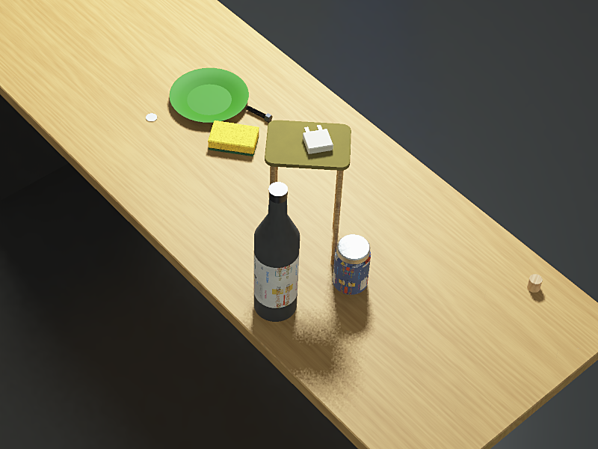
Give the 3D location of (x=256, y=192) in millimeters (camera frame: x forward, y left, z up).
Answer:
(2305, 80, 60)

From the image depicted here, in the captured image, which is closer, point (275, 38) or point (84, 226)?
point (84, 226)

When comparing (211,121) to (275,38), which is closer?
(211,121)

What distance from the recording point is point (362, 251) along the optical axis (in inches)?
82.17

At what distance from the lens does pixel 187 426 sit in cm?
267.7

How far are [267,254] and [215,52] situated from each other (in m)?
0.73

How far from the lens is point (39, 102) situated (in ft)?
8.03

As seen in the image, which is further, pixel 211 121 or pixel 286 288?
pixel 211 121

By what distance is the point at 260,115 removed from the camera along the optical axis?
7.974 ft

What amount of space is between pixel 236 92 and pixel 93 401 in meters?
0.78

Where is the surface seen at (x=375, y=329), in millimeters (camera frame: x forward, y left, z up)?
(2105, -133, -183)

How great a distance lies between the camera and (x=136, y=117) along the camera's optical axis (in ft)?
7.96

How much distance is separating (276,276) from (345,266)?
14.2 centimetres

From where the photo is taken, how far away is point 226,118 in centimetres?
240.8

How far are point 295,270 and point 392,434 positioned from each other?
0.31 meters

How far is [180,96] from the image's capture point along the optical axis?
2.46 metres

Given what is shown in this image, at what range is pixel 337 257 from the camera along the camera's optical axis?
2.10 meters
